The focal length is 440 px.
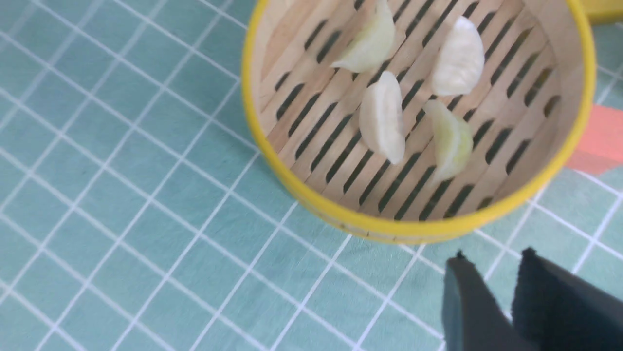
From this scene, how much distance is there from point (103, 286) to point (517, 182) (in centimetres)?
31.2

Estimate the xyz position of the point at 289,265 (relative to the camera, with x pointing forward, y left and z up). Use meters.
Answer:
(0.332, 0.024, -0.062)

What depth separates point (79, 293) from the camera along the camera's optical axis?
342mm

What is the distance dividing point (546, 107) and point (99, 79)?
1.143 ft

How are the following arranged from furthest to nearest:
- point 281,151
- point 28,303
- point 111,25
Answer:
point 111,25 → point 28,303 → point 281,151

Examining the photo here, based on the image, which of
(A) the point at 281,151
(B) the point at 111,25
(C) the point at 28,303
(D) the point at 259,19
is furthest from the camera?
(B) the point at 111,25

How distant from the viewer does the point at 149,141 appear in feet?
1.173

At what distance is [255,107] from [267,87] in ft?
0.137

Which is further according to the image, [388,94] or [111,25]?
[111,25]

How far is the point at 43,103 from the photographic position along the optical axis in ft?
1.220

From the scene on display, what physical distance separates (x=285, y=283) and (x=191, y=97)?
6.61 inches

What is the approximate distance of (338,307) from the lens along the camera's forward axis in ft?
1.063

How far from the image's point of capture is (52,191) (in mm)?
359

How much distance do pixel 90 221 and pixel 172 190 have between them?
0.069 m

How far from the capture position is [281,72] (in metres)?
0.327

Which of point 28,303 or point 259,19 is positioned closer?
point 259,19

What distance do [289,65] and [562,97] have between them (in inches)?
7.42

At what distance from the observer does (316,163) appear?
32.1 centimetres

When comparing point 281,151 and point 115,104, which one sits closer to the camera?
point 281,151

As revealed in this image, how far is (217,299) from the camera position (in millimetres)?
332

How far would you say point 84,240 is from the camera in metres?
0.350

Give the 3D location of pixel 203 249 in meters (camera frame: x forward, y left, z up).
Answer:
(0.341, 0.090, -0.050)

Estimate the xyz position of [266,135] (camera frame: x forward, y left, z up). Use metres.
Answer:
(0.322, 0.039, 0.035)
